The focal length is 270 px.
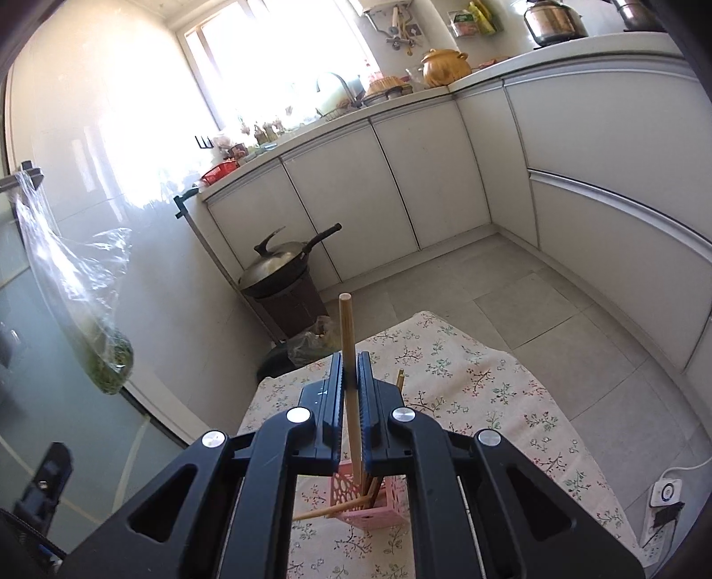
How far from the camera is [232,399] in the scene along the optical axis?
31.83 inches

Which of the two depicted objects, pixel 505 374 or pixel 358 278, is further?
pixel 358 278

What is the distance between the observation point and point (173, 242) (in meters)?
0.785

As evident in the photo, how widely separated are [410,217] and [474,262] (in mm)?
356

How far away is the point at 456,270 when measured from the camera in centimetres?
116.0

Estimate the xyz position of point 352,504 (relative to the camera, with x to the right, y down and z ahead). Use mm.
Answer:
(1, 236, 242)

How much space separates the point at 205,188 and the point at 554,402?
4.580 feet

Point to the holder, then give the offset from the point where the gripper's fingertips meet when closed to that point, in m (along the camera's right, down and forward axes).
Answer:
(374, 503), offset (0.027, 0.217, 0.132)

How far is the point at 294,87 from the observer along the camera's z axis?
1.320 metres

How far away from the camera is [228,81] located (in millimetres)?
1264

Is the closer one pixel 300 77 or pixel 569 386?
pixel 569 386

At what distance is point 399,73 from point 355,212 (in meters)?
1.013

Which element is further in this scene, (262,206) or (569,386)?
(262,206)

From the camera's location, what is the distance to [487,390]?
38.5 cm

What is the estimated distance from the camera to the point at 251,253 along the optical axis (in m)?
1.196

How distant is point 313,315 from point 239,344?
0.320m

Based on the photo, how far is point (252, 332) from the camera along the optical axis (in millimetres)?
1117

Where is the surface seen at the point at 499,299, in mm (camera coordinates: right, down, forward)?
(542, 17, 898)

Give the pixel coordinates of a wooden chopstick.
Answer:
(348, 339)
